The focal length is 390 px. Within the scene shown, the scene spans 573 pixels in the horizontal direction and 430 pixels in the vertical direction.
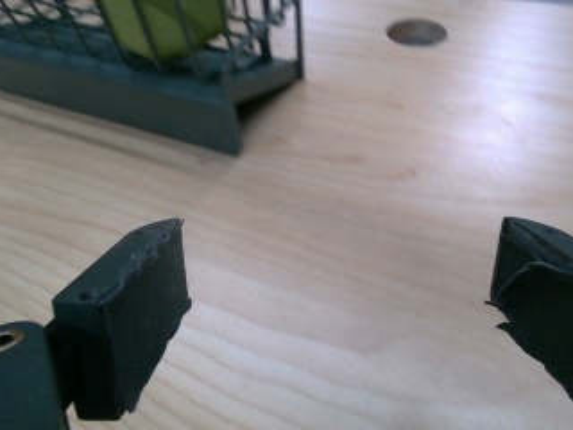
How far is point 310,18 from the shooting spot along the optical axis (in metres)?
0.353

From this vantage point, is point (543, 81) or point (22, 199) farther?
point (543, 81)

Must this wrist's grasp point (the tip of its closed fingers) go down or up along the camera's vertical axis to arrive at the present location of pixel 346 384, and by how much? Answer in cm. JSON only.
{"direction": "down", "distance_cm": 6.0}

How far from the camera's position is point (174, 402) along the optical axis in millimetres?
154

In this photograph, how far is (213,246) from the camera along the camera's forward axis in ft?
0.654

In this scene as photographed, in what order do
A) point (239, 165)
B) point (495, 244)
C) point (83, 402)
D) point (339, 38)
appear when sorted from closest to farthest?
point (83, 402), point (495, 244), point (239, 165), point (339, 38)

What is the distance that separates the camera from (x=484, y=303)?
0.164 m

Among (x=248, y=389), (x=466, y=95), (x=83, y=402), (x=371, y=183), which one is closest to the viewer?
(x=83, y=402)

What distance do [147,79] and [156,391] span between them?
6.70 inches

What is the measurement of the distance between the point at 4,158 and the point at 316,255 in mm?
219

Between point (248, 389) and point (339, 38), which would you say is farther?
point (339, 38)

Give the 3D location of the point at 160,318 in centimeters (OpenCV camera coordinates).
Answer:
(-2.6, 2.1, 8.1)

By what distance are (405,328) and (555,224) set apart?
0.320ft

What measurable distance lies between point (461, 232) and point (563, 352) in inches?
4.95

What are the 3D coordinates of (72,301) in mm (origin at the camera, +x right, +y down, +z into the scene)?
(-34, 14, 63)

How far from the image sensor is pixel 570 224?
185 mm

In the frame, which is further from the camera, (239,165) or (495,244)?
(239,165)

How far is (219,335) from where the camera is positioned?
0.169 metres

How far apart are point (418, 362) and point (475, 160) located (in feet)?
0.412

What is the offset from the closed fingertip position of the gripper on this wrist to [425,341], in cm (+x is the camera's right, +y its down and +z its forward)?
(4.2, 4.6, 4.5)

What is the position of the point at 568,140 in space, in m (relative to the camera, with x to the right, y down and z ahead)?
(0.168, -0.044, 0.221)

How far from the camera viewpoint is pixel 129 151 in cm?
25.5

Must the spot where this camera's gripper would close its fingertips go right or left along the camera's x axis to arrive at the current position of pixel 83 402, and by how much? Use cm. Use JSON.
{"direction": "left", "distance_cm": 5.0}

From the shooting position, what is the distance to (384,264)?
0.598 feet

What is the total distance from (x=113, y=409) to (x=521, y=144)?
24.2 cm

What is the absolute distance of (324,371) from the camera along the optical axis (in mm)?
154

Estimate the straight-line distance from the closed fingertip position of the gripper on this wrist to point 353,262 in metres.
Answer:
0.077
